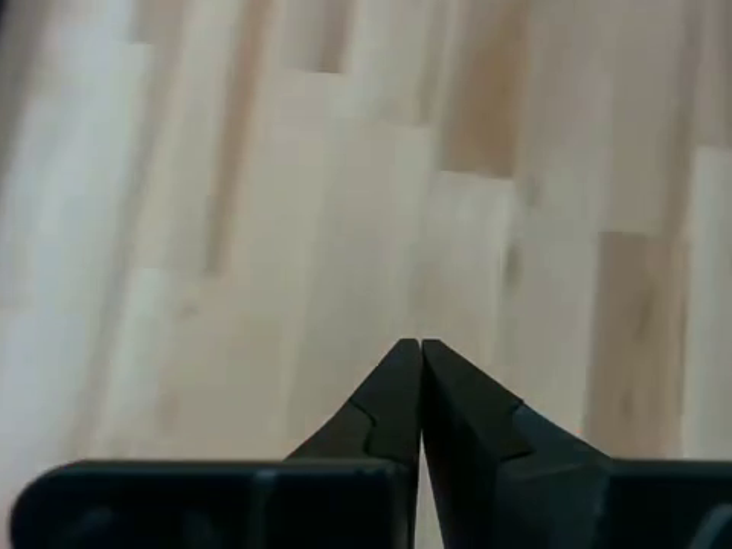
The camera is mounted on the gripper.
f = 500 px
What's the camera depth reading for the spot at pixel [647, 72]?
24.8 centimeters
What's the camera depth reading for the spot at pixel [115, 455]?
23.3 centimeters
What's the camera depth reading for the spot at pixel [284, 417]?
23.2 centimeters
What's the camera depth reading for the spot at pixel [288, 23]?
26.2 centimeters
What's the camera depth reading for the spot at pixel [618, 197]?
23.9 centimeters
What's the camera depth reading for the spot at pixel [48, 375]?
24.0 centimeters
